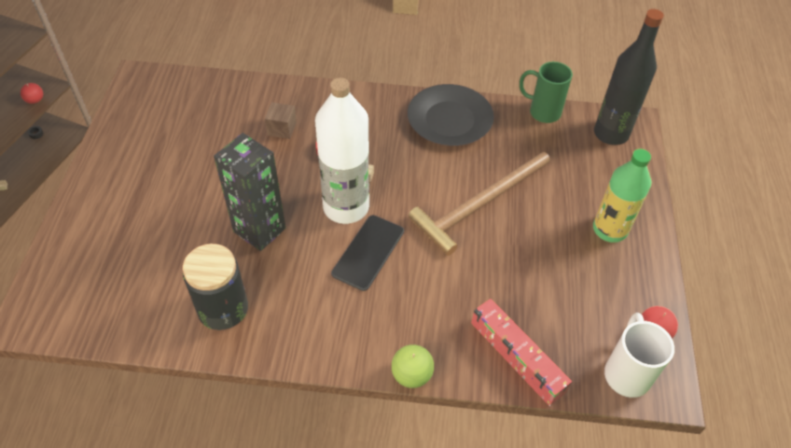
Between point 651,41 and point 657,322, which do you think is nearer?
point 657,322

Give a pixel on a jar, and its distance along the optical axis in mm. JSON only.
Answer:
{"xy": [215, 287], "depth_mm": 1153}

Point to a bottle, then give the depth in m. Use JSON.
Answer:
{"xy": [343, 154], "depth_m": 1.244}

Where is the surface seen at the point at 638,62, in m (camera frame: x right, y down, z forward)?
(0.451, -0.300, 1.374)

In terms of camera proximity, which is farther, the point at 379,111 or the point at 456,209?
the point at 379,111

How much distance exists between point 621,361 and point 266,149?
2.169 feet

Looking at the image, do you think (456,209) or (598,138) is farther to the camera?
(598,138)

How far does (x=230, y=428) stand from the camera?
2.020 meters

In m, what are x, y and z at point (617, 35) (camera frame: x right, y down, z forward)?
(0.918, -0.776, 3.055)

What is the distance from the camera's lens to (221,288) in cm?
116.3

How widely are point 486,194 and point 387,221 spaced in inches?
7.77

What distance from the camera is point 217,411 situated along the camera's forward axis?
205.0 cm

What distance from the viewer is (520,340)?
1.208m

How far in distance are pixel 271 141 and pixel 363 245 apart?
1.073ft

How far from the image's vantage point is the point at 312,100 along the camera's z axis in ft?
5.233

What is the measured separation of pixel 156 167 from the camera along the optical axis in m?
1.472

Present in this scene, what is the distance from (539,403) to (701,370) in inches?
46.39

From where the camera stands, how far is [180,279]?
131.7 cm

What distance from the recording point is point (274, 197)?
129.6cm
